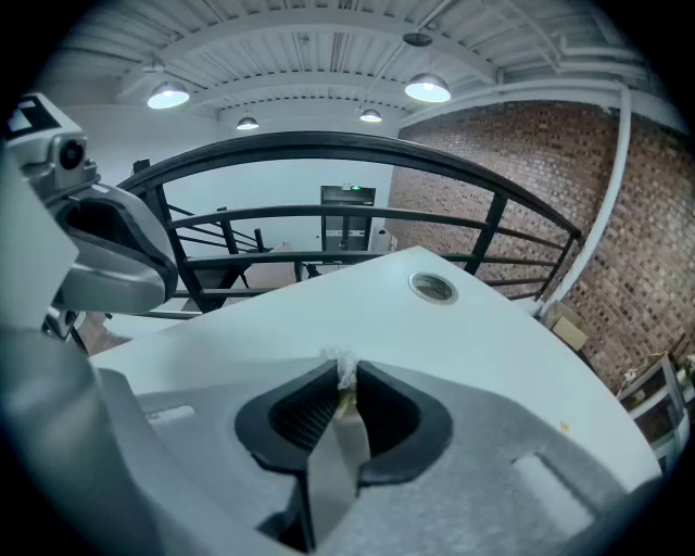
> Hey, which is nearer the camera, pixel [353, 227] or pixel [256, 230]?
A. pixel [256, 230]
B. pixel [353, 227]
A
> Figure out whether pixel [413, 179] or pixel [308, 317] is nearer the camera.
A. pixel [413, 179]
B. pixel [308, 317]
B
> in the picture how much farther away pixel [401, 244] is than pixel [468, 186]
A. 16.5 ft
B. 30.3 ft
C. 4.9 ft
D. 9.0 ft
D
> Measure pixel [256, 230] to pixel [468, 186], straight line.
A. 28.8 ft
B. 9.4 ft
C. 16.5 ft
C
